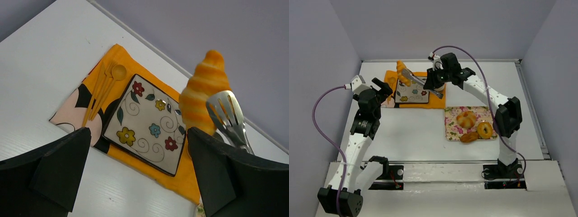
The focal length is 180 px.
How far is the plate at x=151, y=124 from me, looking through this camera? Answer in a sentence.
In this image, the depth of the plate at x=151, y=124 is roughly 46.3 cm.
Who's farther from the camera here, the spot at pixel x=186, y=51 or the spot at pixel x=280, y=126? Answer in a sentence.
Out of the spot at pixel x=186, y=51 and the spot at pixel x=280, y=126, the one further from the camera is the spot at pixel x=280, y=126.
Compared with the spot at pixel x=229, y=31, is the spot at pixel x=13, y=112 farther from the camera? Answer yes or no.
no
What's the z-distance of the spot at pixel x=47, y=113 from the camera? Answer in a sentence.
From where the picture was taken, the spot at pixel x=47, y=113 is about 35.7 cm away.
